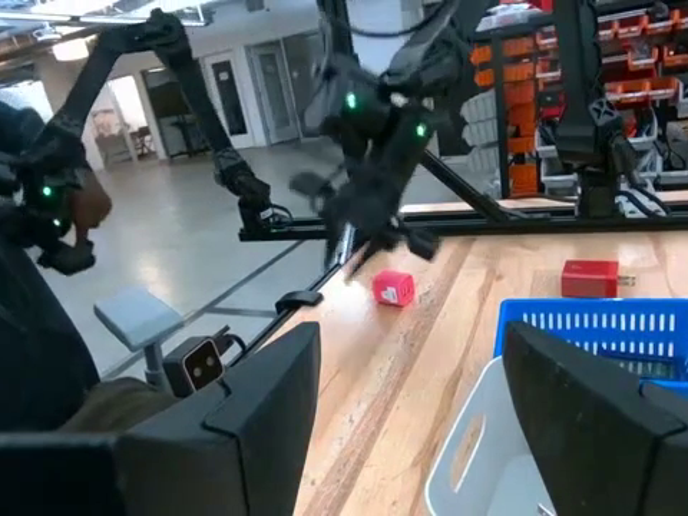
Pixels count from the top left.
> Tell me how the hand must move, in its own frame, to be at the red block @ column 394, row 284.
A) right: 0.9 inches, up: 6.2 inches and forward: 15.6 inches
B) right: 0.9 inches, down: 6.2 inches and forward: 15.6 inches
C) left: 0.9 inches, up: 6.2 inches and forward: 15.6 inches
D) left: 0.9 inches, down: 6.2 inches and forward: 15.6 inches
B) right: 0.9 inches, down: 6.2 inches and forward: 15.6 inches
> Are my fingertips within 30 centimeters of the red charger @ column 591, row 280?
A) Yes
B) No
B) No
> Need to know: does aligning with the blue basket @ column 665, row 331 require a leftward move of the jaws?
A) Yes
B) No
B) No
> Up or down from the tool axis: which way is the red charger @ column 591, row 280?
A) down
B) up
A) down
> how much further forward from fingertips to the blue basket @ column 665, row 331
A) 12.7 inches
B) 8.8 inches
B) 8.8 inches
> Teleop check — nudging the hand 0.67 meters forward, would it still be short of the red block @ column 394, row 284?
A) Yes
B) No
B) No
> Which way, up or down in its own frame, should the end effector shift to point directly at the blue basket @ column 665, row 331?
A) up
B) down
B) down
